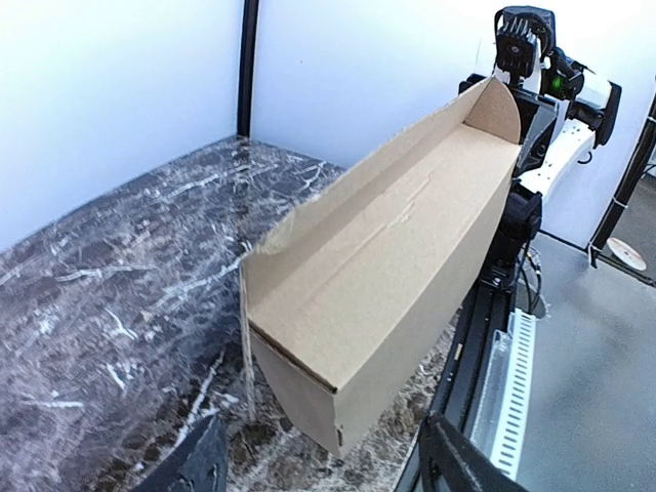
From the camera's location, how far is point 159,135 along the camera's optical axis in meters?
0.751

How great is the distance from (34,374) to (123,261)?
0.227m

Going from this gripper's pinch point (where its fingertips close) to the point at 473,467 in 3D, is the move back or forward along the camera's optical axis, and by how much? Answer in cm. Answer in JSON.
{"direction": "back", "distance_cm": 3.4}

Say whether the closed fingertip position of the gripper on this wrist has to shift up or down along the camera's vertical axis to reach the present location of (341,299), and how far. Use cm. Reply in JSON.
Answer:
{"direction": "up", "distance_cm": 2.8}

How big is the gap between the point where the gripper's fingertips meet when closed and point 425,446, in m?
0.032

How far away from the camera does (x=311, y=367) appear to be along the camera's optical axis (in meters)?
0.150

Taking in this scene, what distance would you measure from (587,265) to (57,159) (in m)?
1.140

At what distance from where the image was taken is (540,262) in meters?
0.620

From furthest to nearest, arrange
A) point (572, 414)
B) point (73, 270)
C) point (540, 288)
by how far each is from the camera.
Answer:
point (540, 288), point (73, 270), point (572, 414)

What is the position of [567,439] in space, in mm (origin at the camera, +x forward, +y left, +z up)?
(319, -312, -241)

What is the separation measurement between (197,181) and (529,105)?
63.6cm

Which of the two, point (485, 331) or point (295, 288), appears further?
point (485, 331)

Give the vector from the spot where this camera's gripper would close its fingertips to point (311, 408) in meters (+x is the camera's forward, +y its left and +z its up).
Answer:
(0.097, 0.007, -0.039)

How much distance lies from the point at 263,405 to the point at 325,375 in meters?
0.238

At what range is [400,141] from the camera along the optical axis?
0.648ft

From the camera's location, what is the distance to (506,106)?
25.0cm

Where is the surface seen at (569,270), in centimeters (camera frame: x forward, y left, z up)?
(61.2, -52.8, -4.8)

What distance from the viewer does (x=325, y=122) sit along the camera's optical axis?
2.942ft

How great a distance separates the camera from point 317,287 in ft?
0.580

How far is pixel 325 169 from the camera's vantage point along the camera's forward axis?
82.3cm

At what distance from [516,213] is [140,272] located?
0.590 metres

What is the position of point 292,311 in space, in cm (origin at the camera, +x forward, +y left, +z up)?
(16.9, 1.3, -3.1)

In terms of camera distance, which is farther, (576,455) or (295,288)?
(576,455)

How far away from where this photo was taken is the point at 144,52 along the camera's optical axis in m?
0.614

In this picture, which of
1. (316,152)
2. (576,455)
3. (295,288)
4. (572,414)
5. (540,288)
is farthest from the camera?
(316,152)

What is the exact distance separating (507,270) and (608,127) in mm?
339

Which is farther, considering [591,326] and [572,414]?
[591,326]
